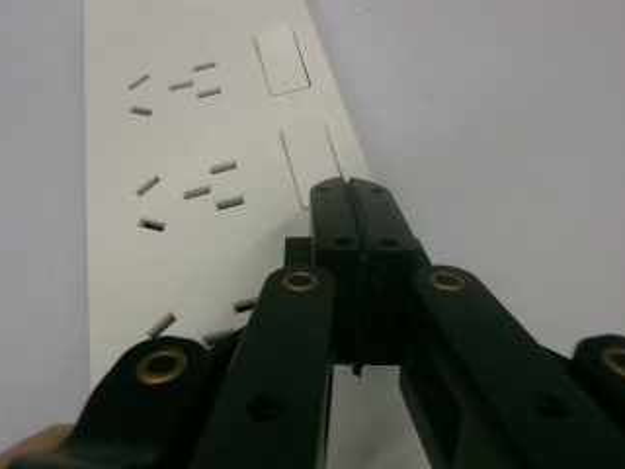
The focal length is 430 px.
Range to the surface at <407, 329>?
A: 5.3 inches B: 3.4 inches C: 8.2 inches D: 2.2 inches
B
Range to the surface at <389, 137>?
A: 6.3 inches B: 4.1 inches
A
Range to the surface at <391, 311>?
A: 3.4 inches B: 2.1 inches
A
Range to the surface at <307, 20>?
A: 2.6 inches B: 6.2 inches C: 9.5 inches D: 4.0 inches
B
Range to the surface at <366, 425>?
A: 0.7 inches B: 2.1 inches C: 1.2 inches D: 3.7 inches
D
